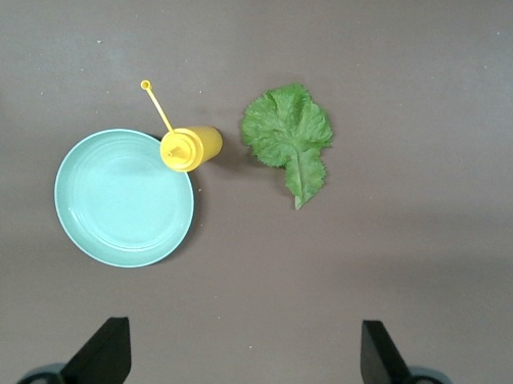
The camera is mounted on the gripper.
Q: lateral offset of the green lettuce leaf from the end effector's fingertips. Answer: Right 2.8 centimetres
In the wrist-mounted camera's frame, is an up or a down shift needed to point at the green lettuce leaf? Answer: Up
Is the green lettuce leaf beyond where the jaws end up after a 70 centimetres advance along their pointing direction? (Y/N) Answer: N
